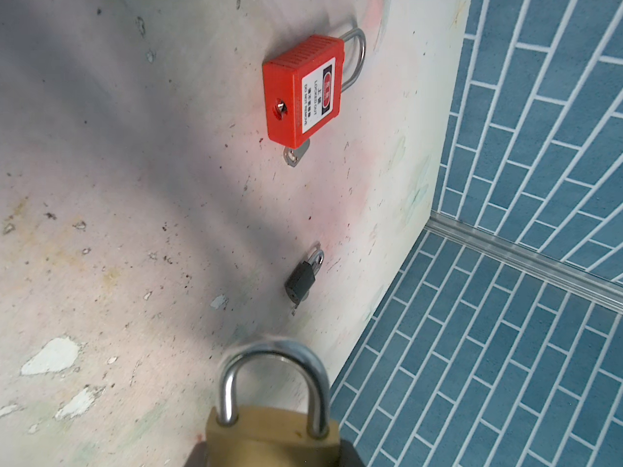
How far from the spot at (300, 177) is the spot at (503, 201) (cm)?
57.3 cm.
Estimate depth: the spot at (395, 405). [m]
0.695 m.
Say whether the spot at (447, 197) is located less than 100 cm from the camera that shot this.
Yes.
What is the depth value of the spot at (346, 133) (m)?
0.279 m.
